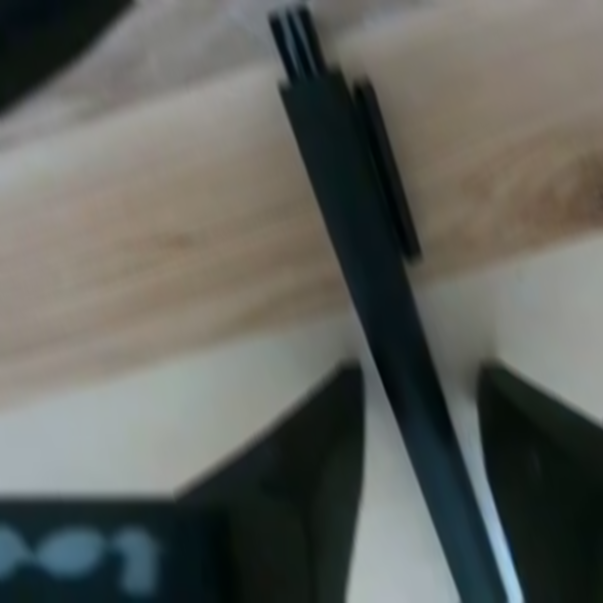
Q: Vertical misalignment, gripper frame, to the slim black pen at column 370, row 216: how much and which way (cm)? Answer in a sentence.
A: For the arm to point straight at the slim black pen at column 370, row 216, its up/down shift in the gripper's own frame is 3.7 cm up.
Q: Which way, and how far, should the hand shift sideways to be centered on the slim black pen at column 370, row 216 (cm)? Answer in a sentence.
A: I need to move sideways to line up with the slim black pen at column 370, row 216, and the move is 1.1 cm left.
